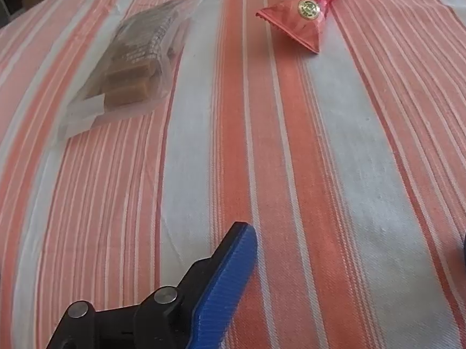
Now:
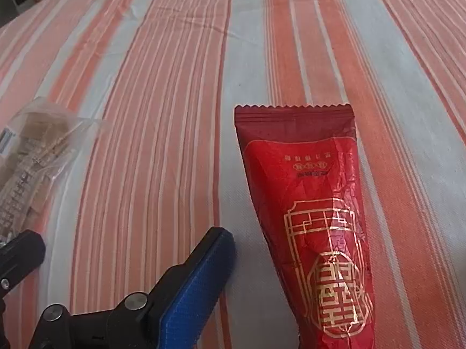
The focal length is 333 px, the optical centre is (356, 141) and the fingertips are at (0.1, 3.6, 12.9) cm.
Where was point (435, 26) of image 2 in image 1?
[362, 5]
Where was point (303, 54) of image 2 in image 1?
[247, 36]
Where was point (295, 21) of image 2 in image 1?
[245, 8]
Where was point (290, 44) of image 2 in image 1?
[239, 26]
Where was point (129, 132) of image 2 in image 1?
[118, 118]
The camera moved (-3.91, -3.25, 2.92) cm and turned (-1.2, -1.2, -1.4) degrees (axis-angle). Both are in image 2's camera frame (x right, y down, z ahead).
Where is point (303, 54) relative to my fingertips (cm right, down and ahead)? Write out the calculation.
Match in image 1: (247, 36)
Lens distortion: too large to triangulate
Depth ≈ 18.2 cm
Right of the camera ≈ -3.0 cm
Down from the camera ≈ -5.0 cm
Offset = (right, down, depth) − fingertips = (-3.0, -5.0, 18.2) − (0.1, 3.6, 12.9) = (-3.1, -8.6, 5.3) cm
Between the fingers? no
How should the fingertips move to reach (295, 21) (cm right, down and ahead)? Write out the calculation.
Match in image 1: (245, 8)
Lens distortion: too large to triangulate
Depth ≈ 20.2 cm
Right of the camera ≈ -3.9 cm
Down from the camera ≈ -7.7 cm
Offset = (right, down, depth) − fingertips = (-3.9, -7.7, 20.2) − (0.1, 3.6, 12.9) = (-4.0, -11.3, 7.3) cm
Between the fingers? no
